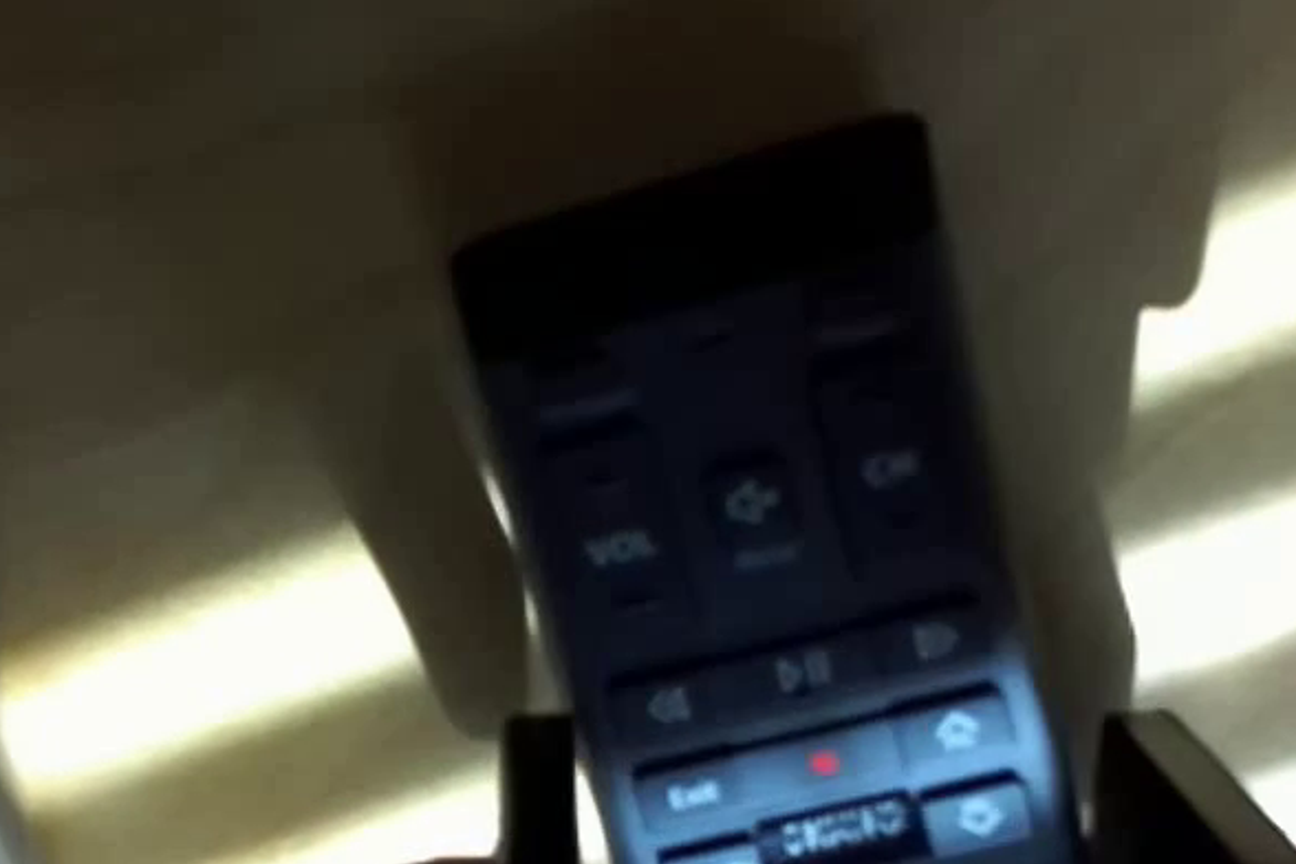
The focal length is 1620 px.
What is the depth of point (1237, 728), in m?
0.170
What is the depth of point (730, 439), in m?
0.143
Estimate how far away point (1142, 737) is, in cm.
15.5
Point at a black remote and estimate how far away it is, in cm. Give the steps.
Position in the image: (710, 320)
Edges: (581, 735), (1022, 635)
Size in the image = √((1022 − 581)² + (735 − 635)²) = 452 px
Physical size ≈ 4.1 cm
Depth = focal length × physical size ÷ size in the image = 1620 × 4.1 ÷ 452 = 14.7 cm
